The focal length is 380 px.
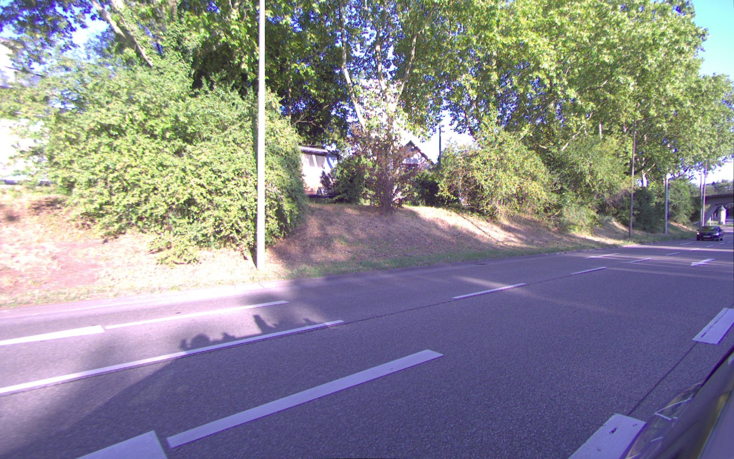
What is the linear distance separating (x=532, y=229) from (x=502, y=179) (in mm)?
5790

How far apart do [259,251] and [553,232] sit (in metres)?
23.0

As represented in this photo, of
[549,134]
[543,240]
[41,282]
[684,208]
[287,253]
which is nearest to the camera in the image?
[41,282]

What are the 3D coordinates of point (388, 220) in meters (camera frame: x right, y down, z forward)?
(1.29, -0.21, 18.76)

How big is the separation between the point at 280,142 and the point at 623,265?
1267 cm

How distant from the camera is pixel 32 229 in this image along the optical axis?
10258 mm

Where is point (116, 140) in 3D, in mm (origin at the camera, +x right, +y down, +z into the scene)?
(-6642, -2209, 10246)

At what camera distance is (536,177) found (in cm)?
2378

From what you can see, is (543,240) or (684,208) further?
(684,208)

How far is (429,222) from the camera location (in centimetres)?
2058

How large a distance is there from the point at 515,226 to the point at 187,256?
20543mm

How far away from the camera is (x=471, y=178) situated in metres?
23.3

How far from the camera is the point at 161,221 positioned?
11.9 meters

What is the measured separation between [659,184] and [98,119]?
63.1m

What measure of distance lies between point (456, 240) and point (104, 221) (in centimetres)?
1487

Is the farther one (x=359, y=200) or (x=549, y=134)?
(x=549, y=134)

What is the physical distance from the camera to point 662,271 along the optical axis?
466 inches

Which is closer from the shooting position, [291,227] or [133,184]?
[133,184]

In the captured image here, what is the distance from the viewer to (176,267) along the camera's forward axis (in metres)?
10.0

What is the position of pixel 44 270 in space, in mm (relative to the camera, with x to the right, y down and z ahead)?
(-7373, 1016, 8820)

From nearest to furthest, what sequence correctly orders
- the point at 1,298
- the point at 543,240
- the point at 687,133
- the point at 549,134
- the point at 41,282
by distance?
1. the point at 1,298
2. the point at 41,282
3. the point at 543,240
4. the point at 549,134
5. the point at 687,133

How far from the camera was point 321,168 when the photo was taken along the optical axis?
2371cm

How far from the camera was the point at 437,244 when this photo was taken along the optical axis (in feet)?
57.3
